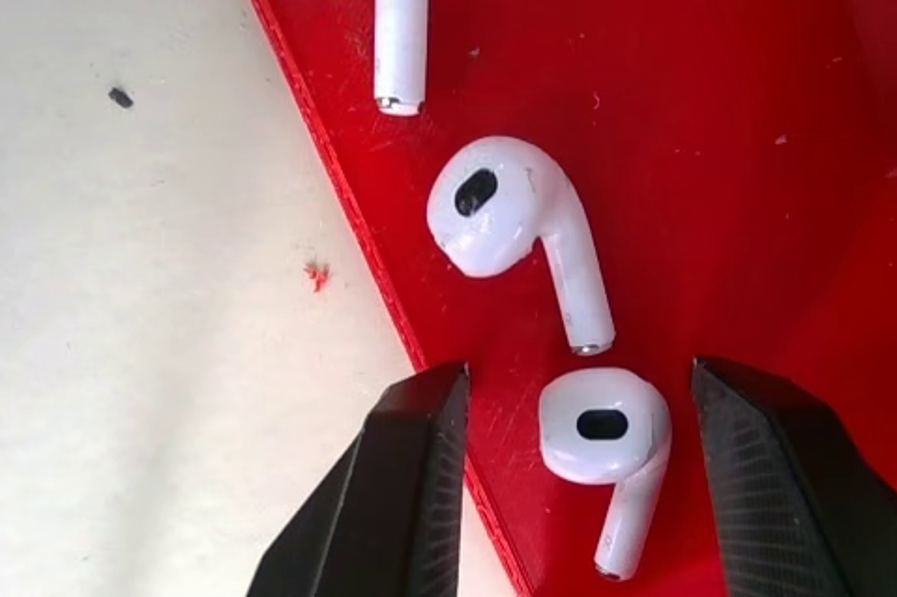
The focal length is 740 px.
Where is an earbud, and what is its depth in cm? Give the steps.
Position in the image: (602, 418)
Edges: (557, 474), (663, 474)
Size in pixels = 663 − 557 = 106 px
True size ≈ 1.4 cm
Depth = focal length × true size / size in pixels = 740 × 1.4 / 106 = 9.8 cm
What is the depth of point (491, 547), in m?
0.12
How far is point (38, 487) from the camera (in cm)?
11.4
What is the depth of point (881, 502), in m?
0.06
